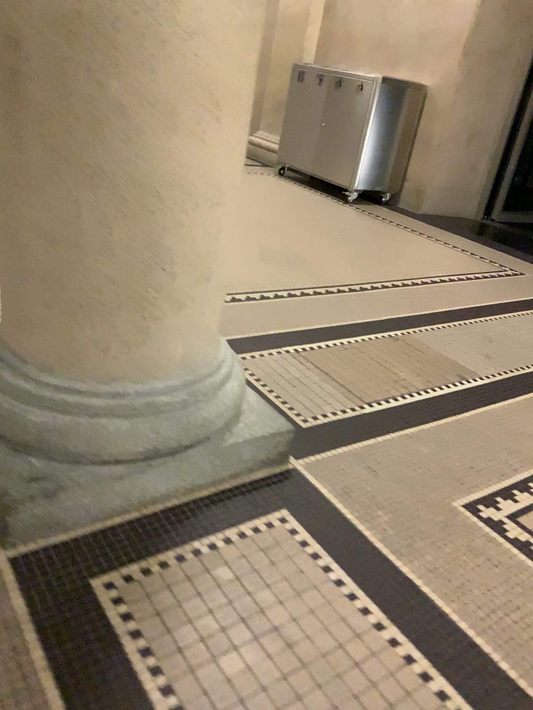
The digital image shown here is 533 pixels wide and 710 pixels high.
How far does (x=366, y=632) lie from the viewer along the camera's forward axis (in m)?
1.12

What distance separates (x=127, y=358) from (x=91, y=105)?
504 mm

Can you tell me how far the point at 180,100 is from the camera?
3.52 feet

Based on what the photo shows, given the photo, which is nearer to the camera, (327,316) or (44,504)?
(44,504)

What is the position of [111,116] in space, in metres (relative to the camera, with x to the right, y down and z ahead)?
(-0.28, -0.41, 1.05)

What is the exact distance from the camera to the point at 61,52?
1021mm

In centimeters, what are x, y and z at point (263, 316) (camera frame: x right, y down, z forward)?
(-1, -13, 250)

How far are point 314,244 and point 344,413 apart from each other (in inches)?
79.0

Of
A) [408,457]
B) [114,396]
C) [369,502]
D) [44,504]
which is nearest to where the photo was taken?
[44,504]

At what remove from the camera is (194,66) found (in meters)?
1.06

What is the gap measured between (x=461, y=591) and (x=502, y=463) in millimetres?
599

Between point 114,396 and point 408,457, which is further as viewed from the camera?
point 408,457

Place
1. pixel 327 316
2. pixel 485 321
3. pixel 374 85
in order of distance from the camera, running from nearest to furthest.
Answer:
1. pixel 327 316
2. pixel 485 321
3. pixel 374 85

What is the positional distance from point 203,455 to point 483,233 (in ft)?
13.4

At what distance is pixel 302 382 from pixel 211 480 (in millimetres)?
667

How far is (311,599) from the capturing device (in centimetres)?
118

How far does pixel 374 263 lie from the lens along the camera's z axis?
353 centimetres

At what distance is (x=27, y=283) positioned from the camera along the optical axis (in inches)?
48.0

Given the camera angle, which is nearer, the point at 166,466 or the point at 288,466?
the point at 166,466

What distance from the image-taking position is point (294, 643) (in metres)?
1.08

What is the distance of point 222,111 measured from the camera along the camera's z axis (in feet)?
3.72

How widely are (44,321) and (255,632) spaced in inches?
29.4

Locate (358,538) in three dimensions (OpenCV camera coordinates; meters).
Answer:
(0.21, 0.44, 1.36)
